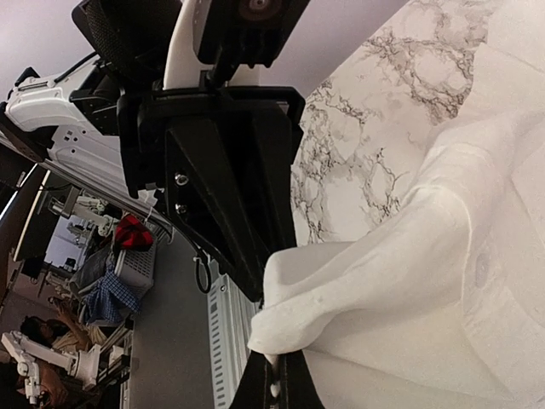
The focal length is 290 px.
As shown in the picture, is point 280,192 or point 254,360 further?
point 280,192

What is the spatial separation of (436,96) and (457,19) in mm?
161

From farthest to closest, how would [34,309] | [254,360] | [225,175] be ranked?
[34,309] → [225,175] → [254,360]

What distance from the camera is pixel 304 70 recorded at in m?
0.57

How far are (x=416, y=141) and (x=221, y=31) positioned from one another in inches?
10.85

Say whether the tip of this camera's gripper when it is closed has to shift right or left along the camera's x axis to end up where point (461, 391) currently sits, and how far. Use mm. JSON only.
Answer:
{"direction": "right", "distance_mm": 134}

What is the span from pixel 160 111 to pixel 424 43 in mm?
411

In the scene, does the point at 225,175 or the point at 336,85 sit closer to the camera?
the point at 225,175

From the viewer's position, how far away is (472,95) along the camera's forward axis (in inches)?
10.00

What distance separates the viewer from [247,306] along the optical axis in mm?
392

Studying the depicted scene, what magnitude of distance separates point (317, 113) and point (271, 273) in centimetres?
43.3

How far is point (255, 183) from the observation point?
0.420 ft

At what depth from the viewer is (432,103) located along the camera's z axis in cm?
29.9

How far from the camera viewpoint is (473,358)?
152 mm

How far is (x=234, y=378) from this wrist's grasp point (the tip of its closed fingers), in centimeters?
30.8

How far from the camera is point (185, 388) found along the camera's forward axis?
1.330 feet

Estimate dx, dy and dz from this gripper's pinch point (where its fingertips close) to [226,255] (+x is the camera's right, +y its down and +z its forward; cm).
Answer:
(-1.8, -2.9, 3.4)

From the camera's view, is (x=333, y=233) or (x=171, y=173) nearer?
(x=171, y=173)

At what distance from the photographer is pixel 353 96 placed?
0.42 metres

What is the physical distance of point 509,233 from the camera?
0.18 meters

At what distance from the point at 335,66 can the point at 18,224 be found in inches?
176.89

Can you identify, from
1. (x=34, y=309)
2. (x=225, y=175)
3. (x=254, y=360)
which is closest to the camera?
(x=254, y=360)

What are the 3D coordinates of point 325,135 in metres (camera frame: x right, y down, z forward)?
(0.092, -0.103, 0.438)

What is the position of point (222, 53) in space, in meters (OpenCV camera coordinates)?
(-0.017, -0.058, 0.104)

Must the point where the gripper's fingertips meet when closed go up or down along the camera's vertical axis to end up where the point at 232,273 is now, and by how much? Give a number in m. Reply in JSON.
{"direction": "up", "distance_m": 0.022}

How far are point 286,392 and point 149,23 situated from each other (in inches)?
7.52

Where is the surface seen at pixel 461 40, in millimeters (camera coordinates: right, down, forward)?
(263, -218, 293)
